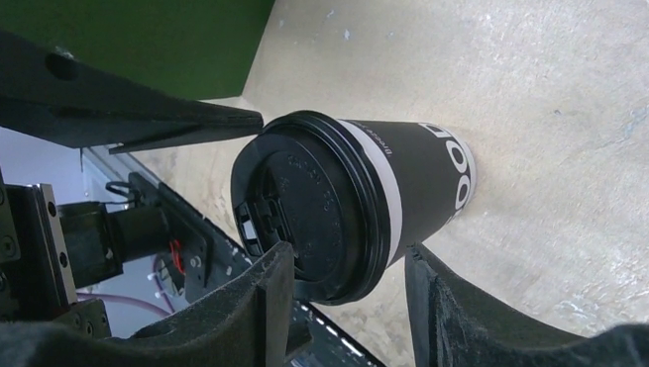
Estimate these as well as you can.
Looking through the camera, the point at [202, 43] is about 336 millimeters away.
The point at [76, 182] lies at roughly 758 millimeters from the camera.
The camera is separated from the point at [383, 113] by 294 millimeters.
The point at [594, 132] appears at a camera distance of 204 millimeters.
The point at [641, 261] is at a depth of 197 millimeters.
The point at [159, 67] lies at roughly 326 millimeters from the camera.
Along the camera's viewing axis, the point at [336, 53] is 315 millimeters out.
